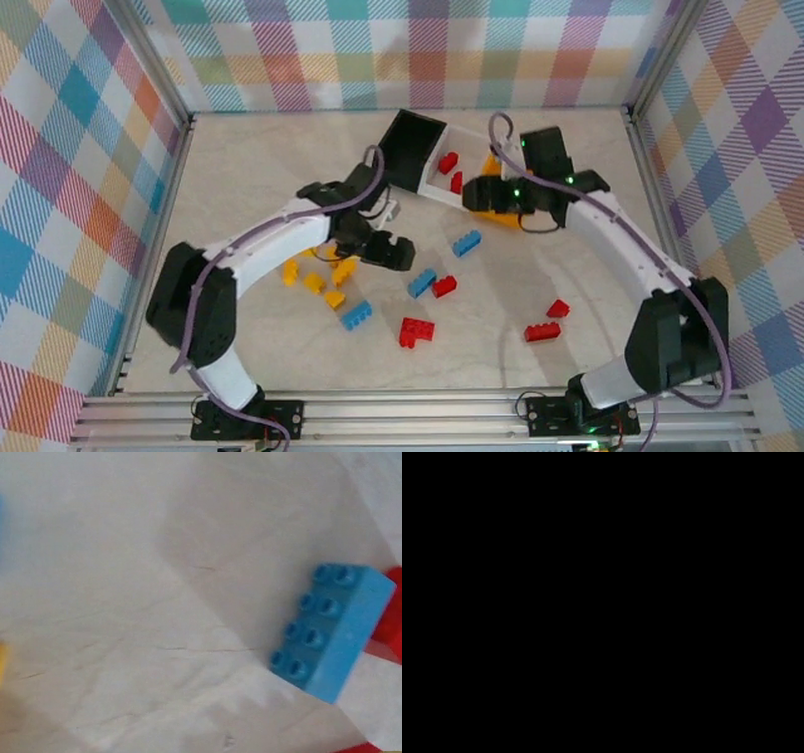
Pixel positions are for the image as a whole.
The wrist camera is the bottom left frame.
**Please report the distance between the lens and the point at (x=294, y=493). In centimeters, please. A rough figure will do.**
approximately 20 centimeters

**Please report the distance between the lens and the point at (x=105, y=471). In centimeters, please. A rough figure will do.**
approximately 17 centimeters

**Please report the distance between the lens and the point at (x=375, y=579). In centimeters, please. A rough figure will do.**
approximately 18 centimeters

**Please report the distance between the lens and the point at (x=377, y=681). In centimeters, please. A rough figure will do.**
approximately 23 centimeters

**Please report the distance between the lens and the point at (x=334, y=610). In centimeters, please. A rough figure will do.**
approximately 18 centimeters

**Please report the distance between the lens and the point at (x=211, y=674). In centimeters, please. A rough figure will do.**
approximately 20 centimeters

